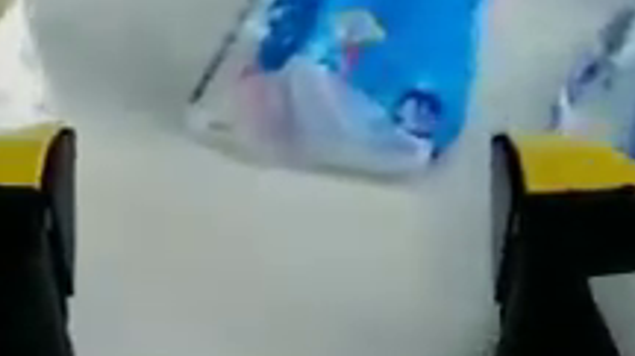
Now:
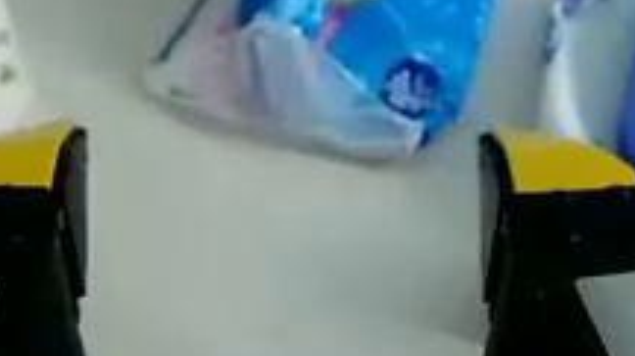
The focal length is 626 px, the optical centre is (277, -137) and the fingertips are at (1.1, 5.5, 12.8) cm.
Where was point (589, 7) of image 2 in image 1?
[593, 95]
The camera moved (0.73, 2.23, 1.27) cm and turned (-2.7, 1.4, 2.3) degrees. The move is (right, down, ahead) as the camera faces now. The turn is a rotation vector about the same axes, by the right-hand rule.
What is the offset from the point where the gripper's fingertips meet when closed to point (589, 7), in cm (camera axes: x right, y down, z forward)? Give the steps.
In image 1: (593, 95)
Lens distortion: too large to triangulate
Depth: about 19.7 cm
Right of the camera: about 11.0 cm
Down from the camera: about 5.1 cm
From the fingertips = (right, down, depth) - fingertips = (11.0, 5.1, 19.7) - (1.1, 5.5, 12.8) = (9.9, -0.4, 6.9) cm
If I closed now, would that point be between the fingertips? no
